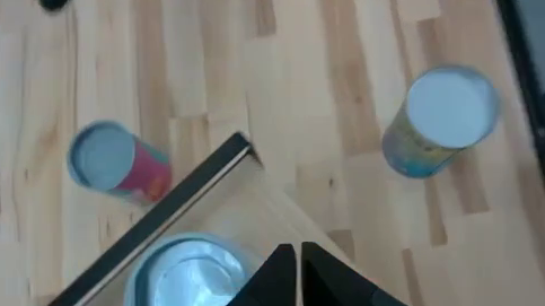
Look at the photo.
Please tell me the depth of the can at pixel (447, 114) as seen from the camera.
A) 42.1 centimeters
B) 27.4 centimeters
B)
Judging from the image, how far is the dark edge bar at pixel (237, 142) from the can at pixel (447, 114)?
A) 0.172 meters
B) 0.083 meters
A)
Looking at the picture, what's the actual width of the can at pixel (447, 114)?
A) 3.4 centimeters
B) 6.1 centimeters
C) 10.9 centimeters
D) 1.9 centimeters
B)
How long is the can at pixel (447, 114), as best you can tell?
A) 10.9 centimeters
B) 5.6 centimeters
A)
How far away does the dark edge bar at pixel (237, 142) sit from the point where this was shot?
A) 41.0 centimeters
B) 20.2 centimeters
B)
